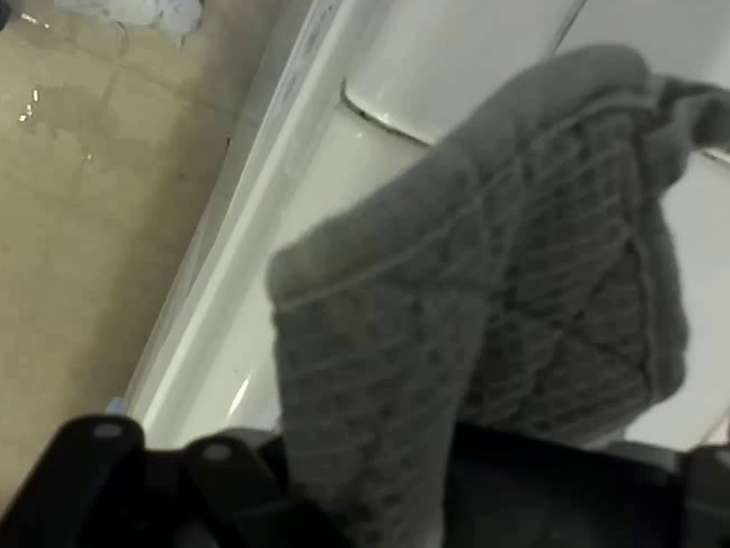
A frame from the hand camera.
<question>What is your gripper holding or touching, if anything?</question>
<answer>A grey cloth</answer>
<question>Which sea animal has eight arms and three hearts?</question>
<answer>An octopus has eight arms and three hearts.</answer>
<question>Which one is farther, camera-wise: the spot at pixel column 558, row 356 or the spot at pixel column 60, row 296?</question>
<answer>spot at pixel column 60, row 296</answer>
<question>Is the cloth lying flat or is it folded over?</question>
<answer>Folded over</answer>
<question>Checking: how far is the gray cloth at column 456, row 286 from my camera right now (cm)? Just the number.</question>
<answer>12.2</answer>
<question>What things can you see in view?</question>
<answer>I can see a grey textured cloth, a glossy white surface, a beige floor and parts of a black gripper.</answer>
